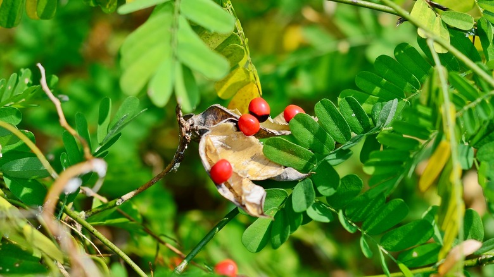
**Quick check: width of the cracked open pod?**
0.7 inches.

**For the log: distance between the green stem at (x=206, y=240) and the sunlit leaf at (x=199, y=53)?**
2.3 inches.

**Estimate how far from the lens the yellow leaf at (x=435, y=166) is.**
7.3 inches.

